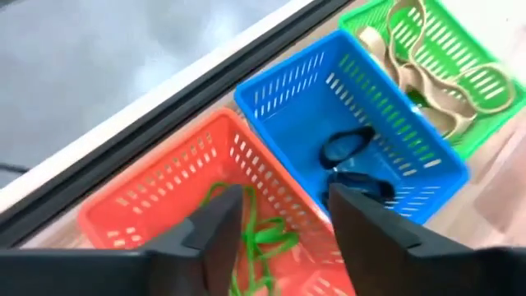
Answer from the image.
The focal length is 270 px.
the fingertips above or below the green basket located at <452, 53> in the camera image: below
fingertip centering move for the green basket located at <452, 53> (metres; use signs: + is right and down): +0.173, -0.057
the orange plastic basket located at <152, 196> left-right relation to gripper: left
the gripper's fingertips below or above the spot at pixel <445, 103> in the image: below
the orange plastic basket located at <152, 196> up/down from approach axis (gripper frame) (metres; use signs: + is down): +0.039
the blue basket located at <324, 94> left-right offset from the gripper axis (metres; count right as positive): +0.047
